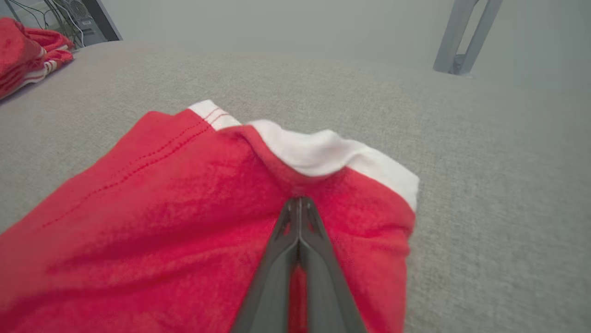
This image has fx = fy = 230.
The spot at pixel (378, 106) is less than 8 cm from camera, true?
no

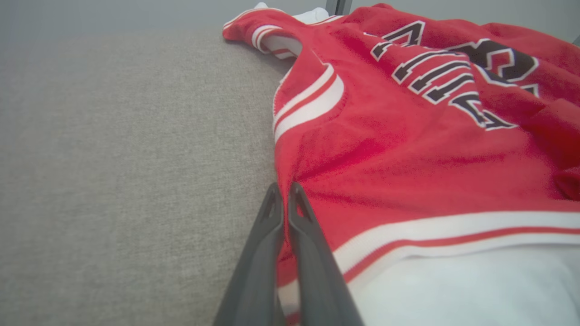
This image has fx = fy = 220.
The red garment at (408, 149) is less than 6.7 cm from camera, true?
no

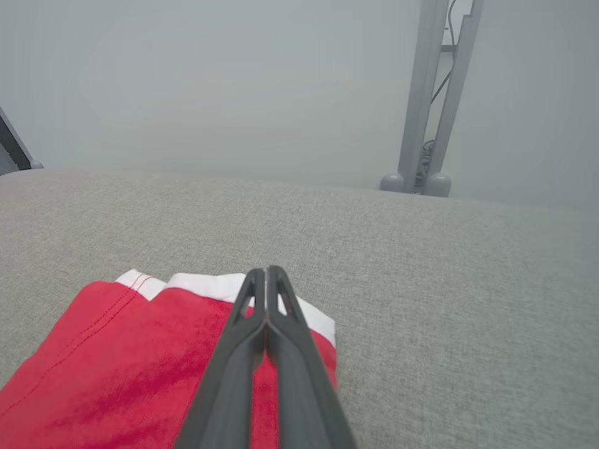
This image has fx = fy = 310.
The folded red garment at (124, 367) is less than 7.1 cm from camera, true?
no

